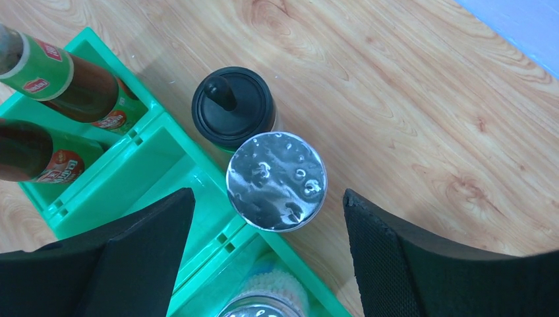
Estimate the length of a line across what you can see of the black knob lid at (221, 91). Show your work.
Physical span ≈ 1.5 cm
Edge pixels: (214, 102), (228, 83)
Span in the image = sqrt((228 - 214)^2 + (102 - 83)^2) = 24 px
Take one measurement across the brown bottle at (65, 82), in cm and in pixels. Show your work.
Physical span ≈ 4.3 cm
Edge pixels: (54, 109), (77, 57)
Span in the image = sqrt((77 - 54)^2 + (109 - 57)^2) = 57 px
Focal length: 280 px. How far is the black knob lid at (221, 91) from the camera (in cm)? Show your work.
Depth = focal length * physical span / span in the image = 280 * 1.5 / 24 = 17.5 cm
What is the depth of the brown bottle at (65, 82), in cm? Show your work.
Depth = focal length * physical span / span in the image = 280 * 4.3 / 57 = 21.1 cm
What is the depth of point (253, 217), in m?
0.157
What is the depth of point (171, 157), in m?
0.300
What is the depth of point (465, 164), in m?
0.290
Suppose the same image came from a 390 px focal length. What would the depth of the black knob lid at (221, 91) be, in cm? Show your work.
Depth = focal length * physical span / span in the image = 390 * 1.5 / 24 = 24.4 cm
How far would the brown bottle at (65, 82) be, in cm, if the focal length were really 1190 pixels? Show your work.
Depth = focal length * physical span / span in the image = 1190 * 4.3 / 57 = 89.8 cm
